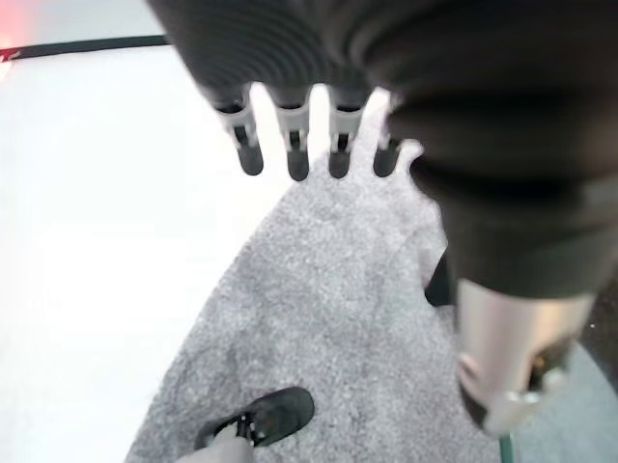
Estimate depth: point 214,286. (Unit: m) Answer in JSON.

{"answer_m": 0.600}

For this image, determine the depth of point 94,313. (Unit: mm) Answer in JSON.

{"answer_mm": 556}

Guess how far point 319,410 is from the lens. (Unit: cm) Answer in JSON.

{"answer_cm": 51.9}

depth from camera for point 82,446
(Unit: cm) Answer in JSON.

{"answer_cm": 46.8}

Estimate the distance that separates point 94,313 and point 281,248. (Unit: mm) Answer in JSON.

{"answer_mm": 369}

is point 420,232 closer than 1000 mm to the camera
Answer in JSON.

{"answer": true}

